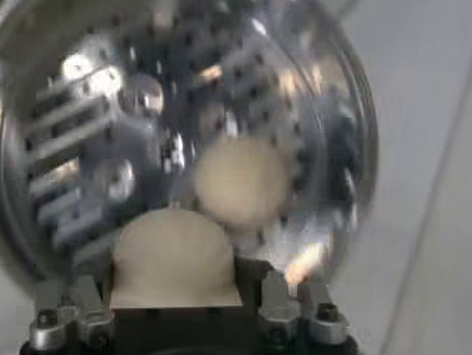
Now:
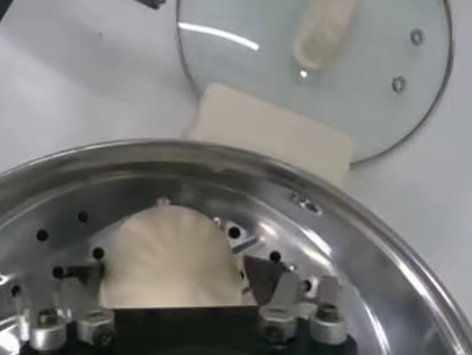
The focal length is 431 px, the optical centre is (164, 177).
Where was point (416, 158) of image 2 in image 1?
[350, 27]
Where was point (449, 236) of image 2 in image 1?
[377, 83]
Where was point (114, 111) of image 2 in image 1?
hidden
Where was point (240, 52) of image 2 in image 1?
out of view
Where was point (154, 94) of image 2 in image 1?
out of view
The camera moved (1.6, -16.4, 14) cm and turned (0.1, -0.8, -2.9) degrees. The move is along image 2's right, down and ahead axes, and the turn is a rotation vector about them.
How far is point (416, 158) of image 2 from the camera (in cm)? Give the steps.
In image 1: (350, 27)
Lens distortion: small
With the camera's turn undone = (350, 27) rotated by (-0.1, 0.8, 2.9) degrees = (364, 37)
Parallax in y = 37 − 158 = -121 px
Pixels from centre = 37 − 177 = -140 px
Depth = (focal length × move down − pixels from centre × move ahead) ÷ parallax = (431 × (-16.4) − (-140) × 14) ÷ (-121) = (-7068.4 − (-1960)) ÷ (-121) = -5108.4 ÷ (-121) = 42.2 cm
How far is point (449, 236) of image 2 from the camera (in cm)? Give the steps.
In image 1: (377, 83)
Lens distortion: small
With the camera's turn undone = (377, 83) rotated by (-0.1, 0.8, 2.9) degrees = (389, 94)
Parallax in y = 94 − 236 = -142 px
Pixels from centre = 94 − 177 = -83 px
Depth = (focal length × move down − pixels from centre × move ahead) ÷ parallax = (431 × (-16.4) − (-83) × 14) ÷ (-142) = (-7068.4 − (-1162)) ÷ (-142) = -5906.4 ÷ (-142) = 41.6 cm
